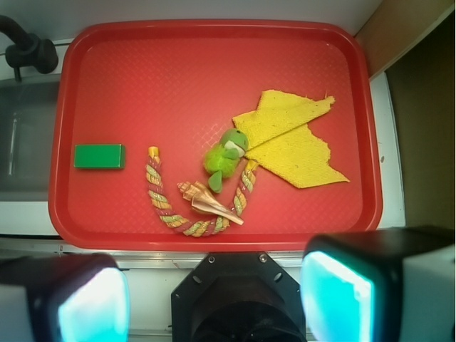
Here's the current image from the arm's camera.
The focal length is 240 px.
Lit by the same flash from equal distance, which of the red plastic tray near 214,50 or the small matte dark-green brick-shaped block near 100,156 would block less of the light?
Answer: the small matte dark-green brick-shaped block
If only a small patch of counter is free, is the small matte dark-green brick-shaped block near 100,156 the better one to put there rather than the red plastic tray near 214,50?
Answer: yes
